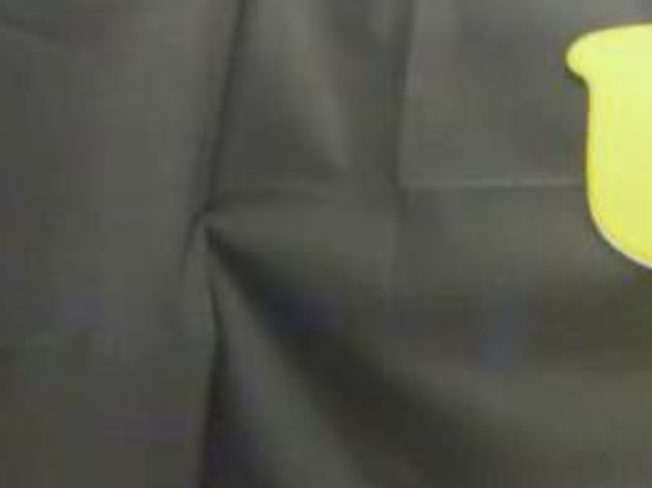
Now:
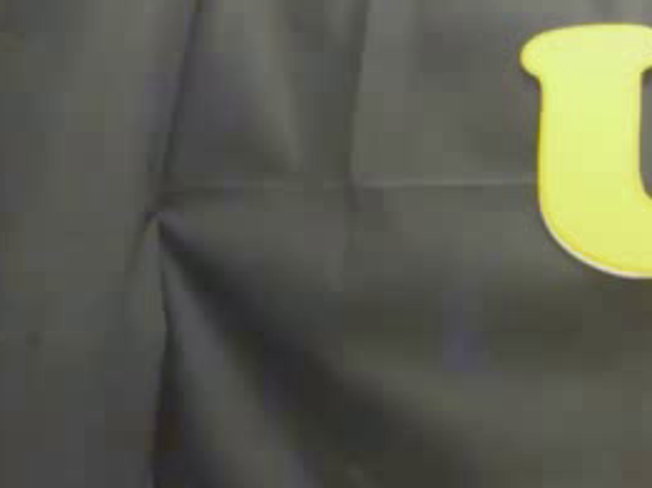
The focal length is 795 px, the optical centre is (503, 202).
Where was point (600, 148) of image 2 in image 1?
[648, 147]
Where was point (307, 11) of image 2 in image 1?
[350, 14]
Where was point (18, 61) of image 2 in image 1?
[64, 67]
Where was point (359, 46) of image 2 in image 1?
[404, 48]
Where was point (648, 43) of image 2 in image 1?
out of view
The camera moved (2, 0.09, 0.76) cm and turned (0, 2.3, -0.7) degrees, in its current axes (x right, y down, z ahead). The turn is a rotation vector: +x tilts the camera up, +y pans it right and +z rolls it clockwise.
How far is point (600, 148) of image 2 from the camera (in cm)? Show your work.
In image 1: (648, 147)
Lens distortion: too large to triangulate
Depth ≈ 90.9 cm
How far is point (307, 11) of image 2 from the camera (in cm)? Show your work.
In image 1: (350, 14)
Lens distortion: too large to triangulate
Depth ≈ 107.9 cm
